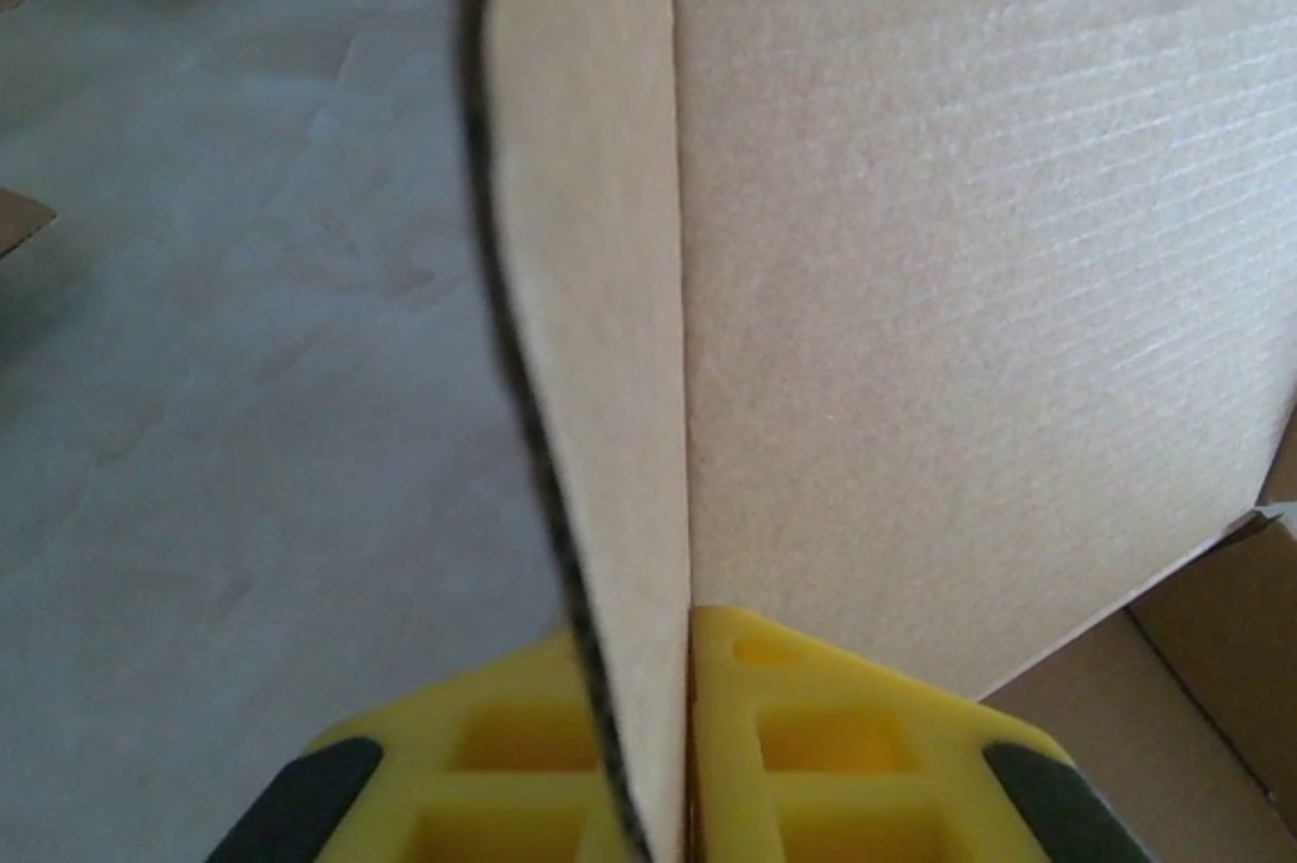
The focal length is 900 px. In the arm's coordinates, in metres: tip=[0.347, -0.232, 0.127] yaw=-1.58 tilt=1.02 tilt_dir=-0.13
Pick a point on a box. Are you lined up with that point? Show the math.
Box: pixel (946, 123)
Where the gripper would land if it went straight down: (581, 765)
Gap right in the image ~ 0.020 m
Gap up in the image ~ 0.044 m
Image right, in the arm's axes = (cos(yaw), sin(yaw)) = (cos(-1.58), sin(-1.58)) = (-0.009, -1.000)
Image up, in the arm's axes = (-sin(yaw), cos(yaw)) = (1.000, -0.009)
Move = gap right * image right + gap up * image up = 0.020 * (-0.009, -1.000) + 0.044 * (1.000, -0.009) = (0.044, -0.020) m
Target = tip + move = (0.347, -0.232) + (0.044, -0.020) = (0.391, -0.252) m
Distance to move = sqrt(0.044**2 + (-0.020)**2) = 0.048 m
Lined up (within 0.02 m)? 0.048 >= 0.02, so no
